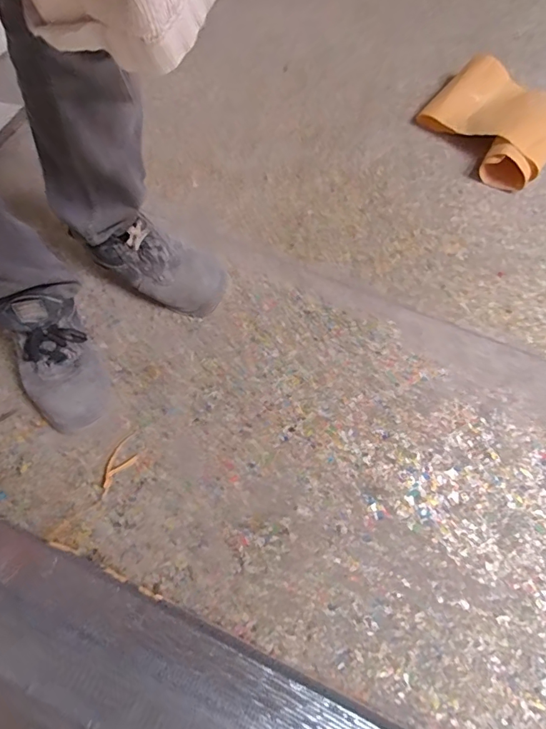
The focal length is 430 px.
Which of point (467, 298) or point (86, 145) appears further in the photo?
point (467, 298)

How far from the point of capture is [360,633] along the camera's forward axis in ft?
1.798

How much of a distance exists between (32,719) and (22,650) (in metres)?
0.071

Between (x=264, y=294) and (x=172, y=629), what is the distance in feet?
1.701

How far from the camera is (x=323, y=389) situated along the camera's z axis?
69.0 centimetres

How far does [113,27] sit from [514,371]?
0.723 m

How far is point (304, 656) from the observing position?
53.5 cm

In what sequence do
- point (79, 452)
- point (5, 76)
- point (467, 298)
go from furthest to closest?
point (5, 76) > point (467, 298) > point (79, 452)

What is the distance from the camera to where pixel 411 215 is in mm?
841

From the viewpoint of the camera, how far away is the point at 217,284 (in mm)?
697

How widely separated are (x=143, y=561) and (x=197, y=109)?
93.4 cm

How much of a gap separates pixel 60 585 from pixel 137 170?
0.561m

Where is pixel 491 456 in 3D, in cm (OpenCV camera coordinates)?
(33.1, 13.9, 64.9)

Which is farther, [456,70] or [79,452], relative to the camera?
[456,70]

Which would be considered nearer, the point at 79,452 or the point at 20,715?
the point at 20,715

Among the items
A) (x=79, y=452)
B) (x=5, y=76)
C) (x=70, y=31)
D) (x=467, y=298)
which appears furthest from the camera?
(x=5, y=76)

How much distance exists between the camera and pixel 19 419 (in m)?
0.661

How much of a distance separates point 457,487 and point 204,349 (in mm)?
444

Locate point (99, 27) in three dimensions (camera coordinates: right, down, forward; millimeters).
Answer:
(-66, -129, 164)

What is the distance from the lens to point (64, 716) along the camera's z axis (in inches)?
18.78

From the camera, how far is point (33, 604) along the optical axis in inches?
20.65

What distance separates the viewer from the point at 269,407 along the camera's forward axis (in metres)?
0.674

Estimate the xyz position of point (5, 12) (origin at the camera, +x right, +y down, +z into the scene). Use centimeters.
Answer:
(-26.7, -35.1, 42.8)
